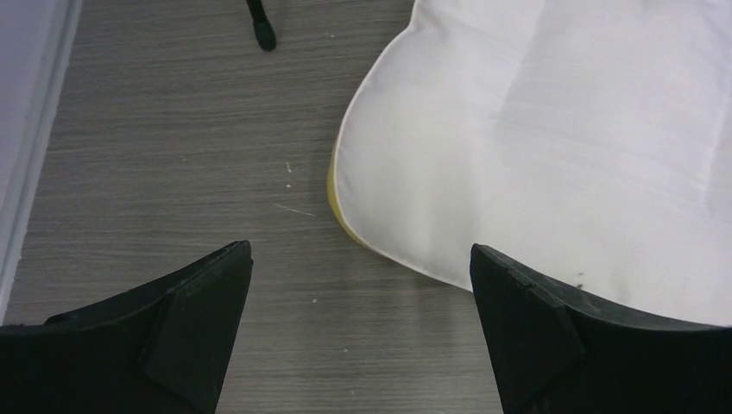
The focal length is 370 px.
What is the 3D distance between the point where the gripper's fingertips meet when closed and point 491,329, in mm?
56

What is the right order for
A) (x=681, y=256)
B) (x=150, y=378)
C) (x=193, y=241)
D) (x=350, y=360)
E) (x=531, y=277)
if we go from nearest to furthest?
1. (x=150, y=378)
2. (x=531, y=277)
3. (x=681, y=256)
4. (x=350, y=360)
5. (x=193, y=241)

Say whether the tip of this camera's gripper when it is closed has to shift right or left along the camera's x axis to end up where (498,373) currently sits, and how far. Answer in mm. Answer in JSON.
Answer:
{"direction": "right", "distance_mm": 45}

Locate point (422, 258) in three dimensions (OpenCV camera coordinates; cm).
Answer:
(3.6, 3.0, 23.3)

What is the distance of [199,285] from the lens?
104 millimetres

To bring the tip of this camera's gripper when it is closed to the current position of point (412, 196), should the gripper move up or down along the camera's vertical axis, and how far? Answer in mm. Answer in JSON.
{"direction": "up", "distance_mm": 26}

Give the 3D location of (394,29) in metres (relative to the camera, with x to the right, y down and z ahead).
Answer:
(0.028, -0.177, 0.365)

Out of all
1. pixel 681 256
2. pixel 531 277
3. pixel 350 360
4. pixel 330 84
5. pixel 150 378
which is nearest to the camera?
pixel 150 378

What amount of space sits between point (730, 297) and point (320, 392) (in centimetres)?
26.1

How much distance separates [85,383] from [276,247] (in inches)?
9.80

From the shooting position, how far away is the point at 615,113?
0.750ft

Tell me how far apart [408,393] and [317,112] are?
248 millimetres

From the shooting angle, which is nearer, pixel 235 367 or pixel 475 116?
pixel 475 116

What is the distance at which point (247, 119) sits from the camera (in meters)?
0.348

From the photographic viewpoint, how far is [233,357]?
28.7cm

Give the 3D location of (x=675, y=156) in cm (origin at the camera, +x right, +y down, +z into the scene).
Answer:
(18.7, -3.2, 22.3)

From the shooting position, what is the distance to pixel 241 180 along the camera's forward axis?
33.0 cm

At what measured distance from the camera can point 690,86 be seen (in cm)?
23.2

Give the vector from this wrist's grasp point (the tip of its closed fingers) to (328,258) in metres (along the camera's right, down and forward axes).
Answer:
(-0.028, 0.022, 0.155)

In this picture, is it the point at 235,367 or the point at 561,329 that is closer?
the point at 561,329

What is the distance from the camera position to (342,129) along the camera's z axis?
10.33 inches

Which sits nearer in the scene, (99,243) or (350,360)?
(350,360)

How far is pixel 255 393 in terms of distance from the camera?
0.913 ft

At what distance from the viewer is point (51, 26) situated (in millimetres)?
404

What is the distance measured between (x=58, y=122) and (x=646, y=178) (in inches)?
19.62

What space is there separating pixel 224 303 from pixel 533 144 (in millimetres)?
197

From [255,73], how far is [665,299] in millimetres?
367
